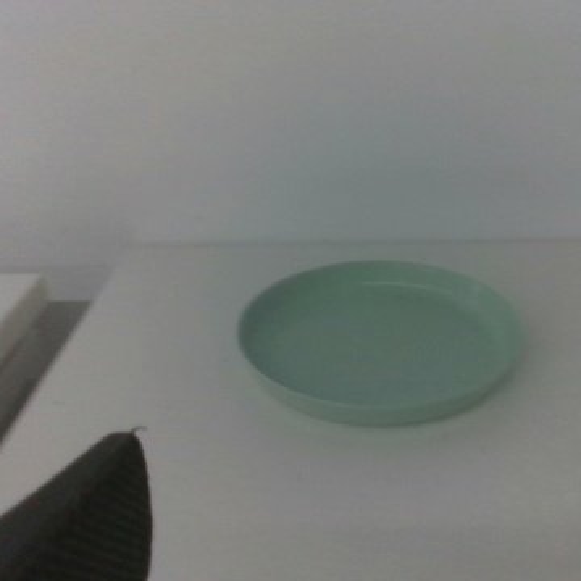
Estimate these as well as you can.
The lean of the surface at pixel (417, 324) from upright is 89 deg.
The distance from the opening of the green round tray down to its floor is 16 millimeters.
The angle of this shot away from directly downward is 63 deg.
